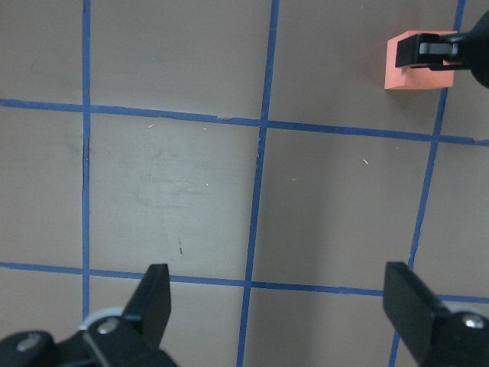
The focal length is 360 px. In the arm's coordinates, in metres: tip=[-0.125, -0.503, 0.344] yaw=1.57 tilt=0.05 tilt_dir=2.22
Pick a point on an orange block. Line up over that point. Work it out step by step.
Orange block: pixel (399, 78)
Where the gripper would land: (255, 166)
Gap right in the image: about 0.177 m
Gap up in the image: about 0.111 m
Image right, in the arm's axes = (cos(yaw), sin(yaw)) = (cos(1.57), sin(1.57)) = (0.001, 1.000)
Image up, in the arm's axes = (-sin(yaw), cos(yaw)) = (-1.000, 0.001)
Move = gap right * image right + gap up * image up = 0.177 * (0.001, 1.000) + 0.111 * (-1.000, 0.001) = (-0.111, 0.177) m
Goal = tip + move = (-0.125, -0.503) + (-0.111, 0.177) = (-0.236, -0.326) m
Distance to move = sqrt((-0.111)^2 + 0.177^2) = 0.209 m
Lined up already (within 0.02 m)? 0.209 >= 0.02, so no
